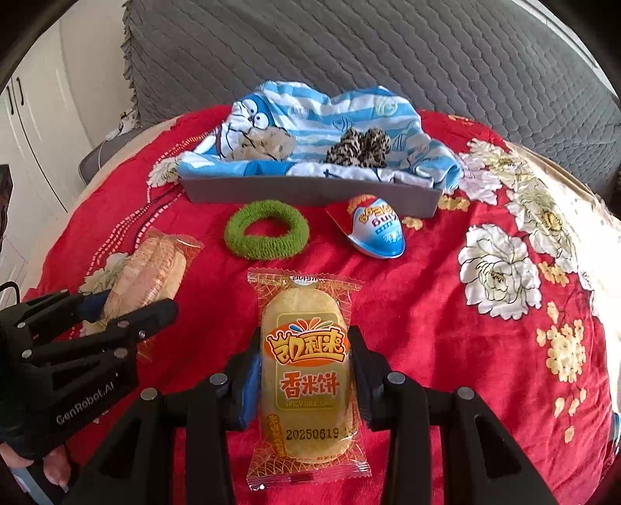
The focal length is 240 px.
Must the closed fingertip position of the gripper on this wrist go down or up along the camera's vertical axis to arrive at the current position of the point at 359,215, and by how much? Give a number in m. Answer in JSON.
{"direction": "up", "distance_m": 0.083}

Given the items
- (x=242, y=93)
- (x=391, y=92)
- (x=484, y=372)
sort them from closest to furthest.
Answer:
(x=484, y=372) < (x=391, y=92) < (x=242, y=93)

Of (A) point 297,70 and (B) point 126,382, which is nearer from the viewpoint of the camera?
(B) point 126,382

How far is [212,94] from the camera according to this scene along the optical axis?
0.523 meters

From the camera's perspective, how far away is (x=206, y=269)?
0.708 ft

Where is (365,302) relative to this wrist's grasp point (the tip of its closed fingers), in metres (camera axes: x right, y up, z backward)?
(0.042, 0.013, -0.047)

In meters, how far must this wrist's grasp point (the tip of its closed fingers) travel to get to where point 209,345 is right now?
0.090

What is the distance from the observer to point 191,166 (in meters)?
0.235

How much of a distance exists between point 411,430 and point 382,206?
0.559 feet

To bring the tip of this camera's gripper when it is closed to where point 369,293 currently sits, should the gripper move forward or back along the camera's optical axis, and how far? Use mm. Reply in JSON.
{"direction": "forward", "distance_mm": 51}

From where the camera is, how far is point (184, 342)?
17.2 cm

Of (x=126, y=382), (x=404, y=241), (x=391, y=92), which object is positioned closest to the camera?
(x=126, y=382)

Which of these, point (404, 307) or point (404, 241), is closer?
point (404, 307)

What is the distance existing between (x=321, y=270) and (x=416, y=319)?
0.087 m

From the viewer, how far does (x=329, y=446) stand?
0.241 ft

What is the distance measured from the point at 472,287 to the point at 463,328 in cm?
4.0

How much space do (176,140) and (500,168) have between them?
60.2cm

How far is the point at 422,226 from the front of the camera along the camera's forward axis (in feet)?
0.718

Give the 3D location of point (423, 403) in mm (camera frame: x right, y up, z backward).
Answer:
(37, -42, -61)

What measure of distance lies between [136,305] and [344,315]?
12.5cm

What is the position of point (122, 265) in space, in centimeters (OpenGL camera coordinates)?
(-22.2, 0.7, -22.0)

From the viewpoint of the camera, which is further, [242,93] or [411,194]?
[242,93]

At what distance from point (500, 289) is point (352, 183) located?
0.568 feet

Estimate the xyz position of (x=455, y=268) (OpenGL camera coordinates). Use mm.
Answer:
(129, 3, -182)

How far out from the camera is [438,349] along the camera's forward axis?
152 millimetres

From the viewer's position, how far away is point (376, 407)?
68 mm

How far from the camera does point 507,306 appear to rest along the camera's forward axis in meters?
0.153
